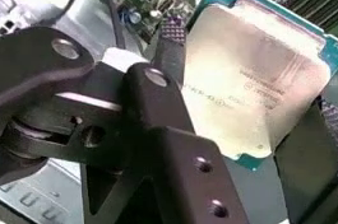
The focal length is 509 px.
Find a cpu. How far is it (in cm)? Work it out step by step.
Position in the image: (258, 75)
Edges: (186, 41), (305, 111)
Apparent size = √((305 - 186)² + (111 - 41)²) = 138 px
True size ≈ 4.1 cm
Depth = focal length · true size / apparent size = 509 · 4.1 / 138 = 15.1 cm
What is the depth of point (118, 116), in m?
0.105
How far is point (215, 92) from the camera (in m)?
0.147
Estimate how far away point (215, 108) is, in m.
0.150
